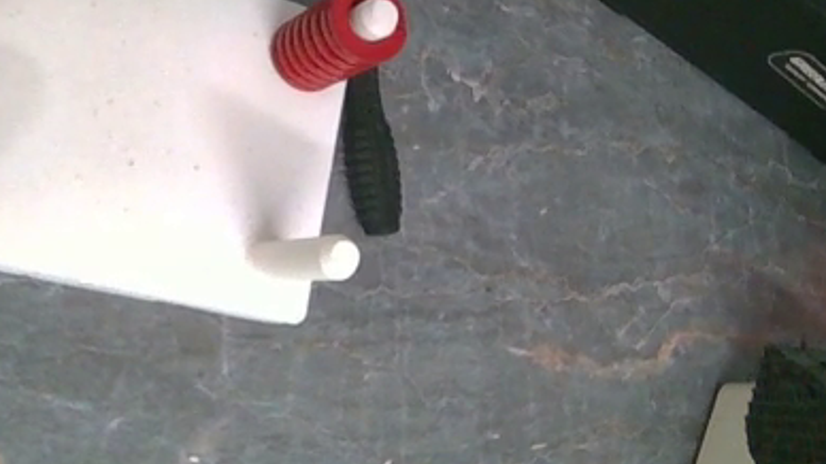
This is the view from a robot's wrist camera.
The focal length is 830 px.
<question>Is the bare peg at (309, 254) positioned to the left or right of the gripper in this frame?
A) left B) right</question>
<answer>A) left</answer>
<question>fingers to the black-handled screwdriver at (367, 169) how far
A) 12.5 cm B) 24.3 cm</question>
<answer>B) 24.3 cm</answer>
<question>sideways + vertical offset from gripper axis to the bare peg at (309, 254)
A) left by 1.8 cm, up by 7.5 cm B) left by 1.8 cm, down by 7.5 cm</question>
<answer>B) left by 1.8 cm, down by 7.5 cm</answer>
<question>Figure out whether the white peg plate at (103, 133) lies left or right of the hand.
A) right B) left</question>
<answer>B) left</answer>
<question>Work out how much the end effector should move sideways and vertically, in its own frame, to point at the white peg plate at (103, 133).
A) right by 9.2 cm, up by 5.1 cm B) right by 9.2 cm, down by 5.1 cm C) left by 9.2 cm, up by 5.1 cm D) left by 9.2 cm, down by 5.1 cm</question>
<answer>D) left by 9.2 cm, down by 5.1 cm</answer>
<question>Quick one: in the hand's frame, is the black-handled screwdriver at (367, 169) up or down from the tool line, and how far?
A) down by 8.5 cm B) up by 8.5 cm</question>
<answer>A) down by 8.5 cm</answer>
